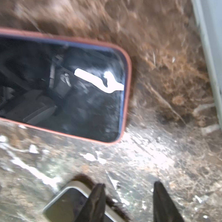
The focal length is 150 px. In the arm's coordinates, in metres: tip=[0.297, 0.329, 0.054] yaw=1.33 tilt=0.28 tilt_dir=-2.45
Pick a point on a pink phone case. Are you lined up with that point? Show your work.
Pink phone case: at (43, 87)
Where the gripper would land: (138, 150)
Offset right in the image ≈ -0.076 m
Offset up in the image ≈ 0.051 m
Image right, in the arm's axes = (cos(yaw), sin(yaw)) = (cos(1.33), sin(1.33)) = (0.238, 0.971)
Image up, in the arm's axes = (-sin(yaw), cos(yaw)) = (-0.971, 0.238)
Move = offset right × image right + offset up × image up = -0.076 × (0.238, 0.971) + 0.051 × (-0.971, 0.238) = (-0.068, -0.062) m
Target = tip + move = (0.297, 0.329) + (-0.068, -0.062) = (0.229, 0.267) m
Distance to move = √((-0.068)² + (-0.062)²) = 0.092 m
Lined up (within 0.02 m)? 0.092 ≥ 0.02, so no
